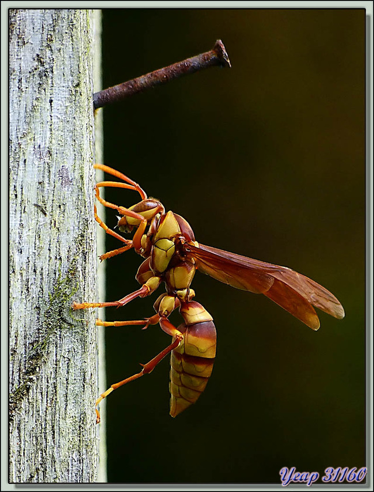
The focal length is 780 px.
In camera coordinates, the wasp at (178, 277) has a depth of 89 mm.
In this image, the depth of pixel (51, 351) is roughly 74 mm.
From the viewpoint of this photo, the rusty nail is 80 mm away.
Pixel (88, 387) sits 75 mm from the camera.
